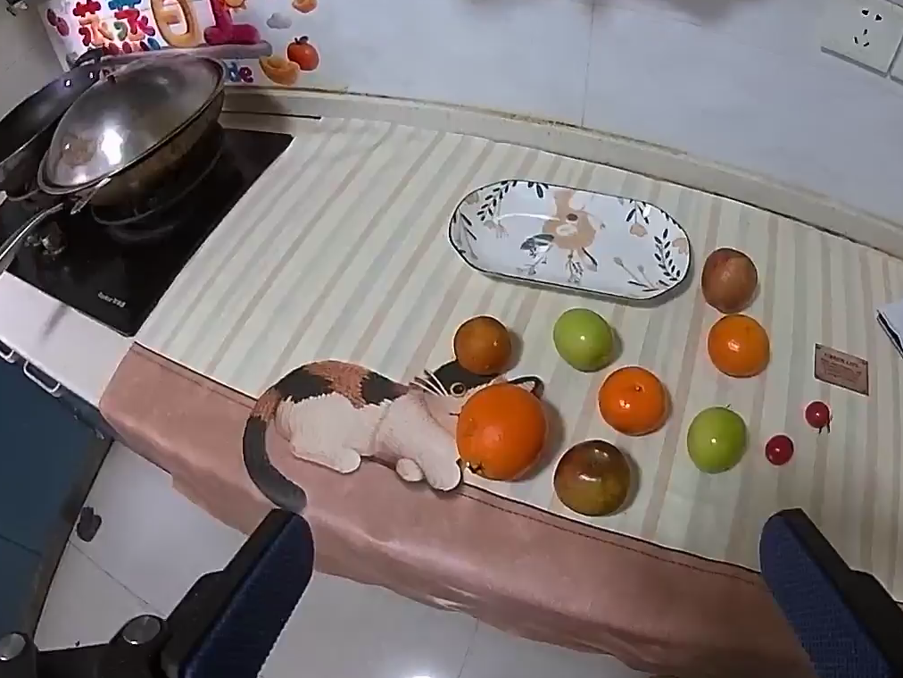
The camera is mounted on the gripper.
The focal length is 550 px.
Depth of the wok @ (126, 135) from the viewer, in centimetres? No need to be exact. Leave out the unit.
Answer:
52
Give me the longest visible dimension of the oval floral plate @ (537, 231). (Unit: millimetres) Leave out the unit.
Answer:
279
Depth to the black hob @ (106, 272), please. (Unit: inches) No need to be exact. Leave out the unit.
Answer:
24
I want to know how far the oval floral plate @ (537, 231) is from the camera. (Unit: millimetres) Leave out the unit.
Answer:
635
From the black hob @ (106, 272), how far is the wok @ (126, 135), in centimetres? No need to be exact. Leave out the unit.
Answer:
20
